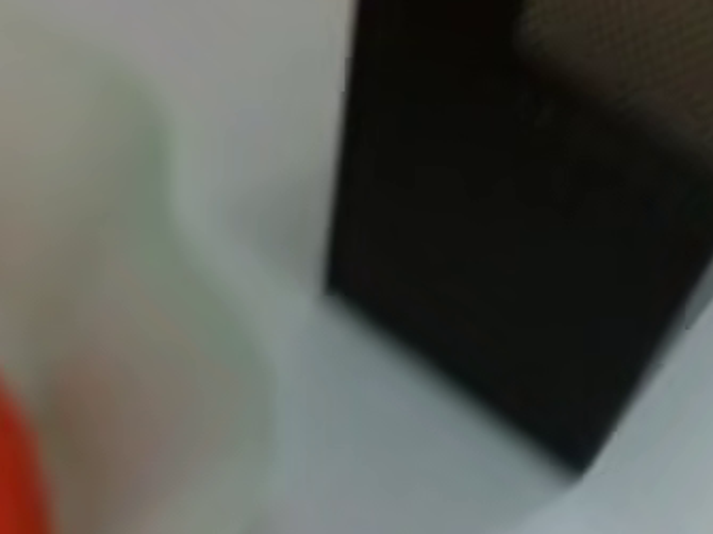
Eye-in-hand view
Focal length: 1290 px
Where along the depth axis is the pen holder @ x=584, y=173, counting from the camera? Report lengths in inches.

Approx. 8.1 inches

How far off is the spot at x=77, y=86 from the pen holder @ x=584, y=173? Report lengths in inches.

Approx. 4.2 inches

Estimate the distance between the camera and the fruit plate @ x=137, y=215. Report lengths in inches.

Approx. 10.3 inches

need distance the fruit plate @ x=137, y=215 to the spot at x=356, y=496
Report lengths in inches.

Approx. 2.8 inches

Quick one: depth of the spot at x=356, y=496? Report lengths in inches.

Approx. 10.4 inches

